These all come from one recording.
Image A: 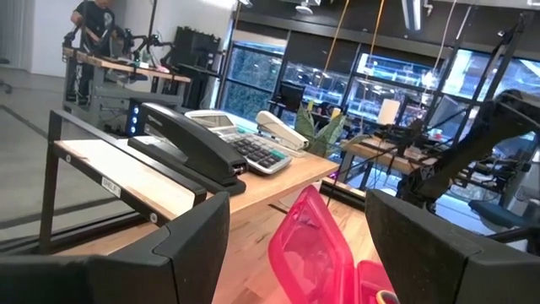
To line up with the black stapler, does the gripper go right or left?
left
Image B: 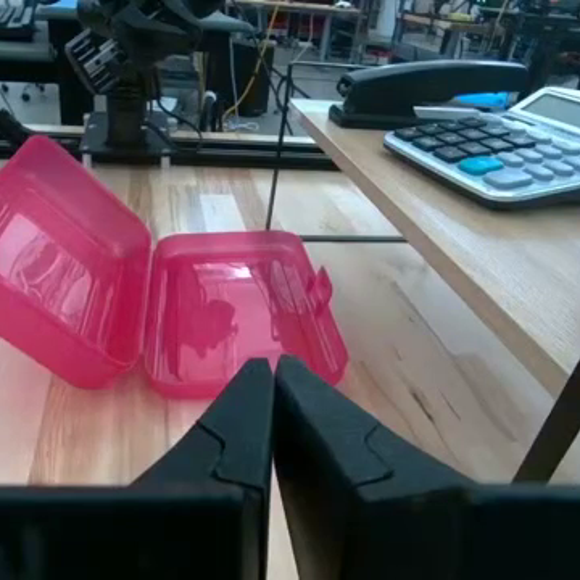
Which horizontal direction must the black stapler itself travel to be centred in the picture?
left
